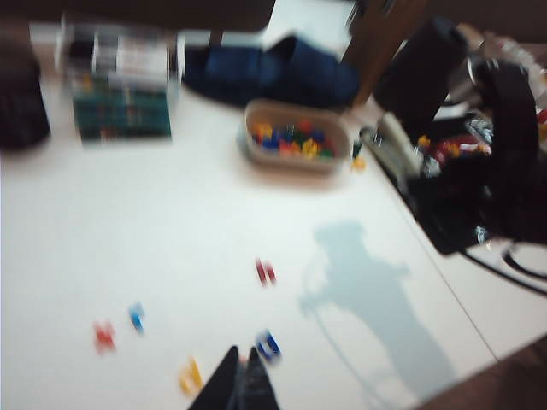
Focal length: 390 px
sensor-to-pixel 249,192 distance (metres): 0.609
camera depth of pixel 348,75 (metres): 0.723
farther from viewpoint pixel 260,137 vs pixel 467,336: pixel 260,137
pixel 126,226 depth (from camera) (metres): 0.520
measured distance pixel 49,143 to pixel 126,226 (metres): 0.175
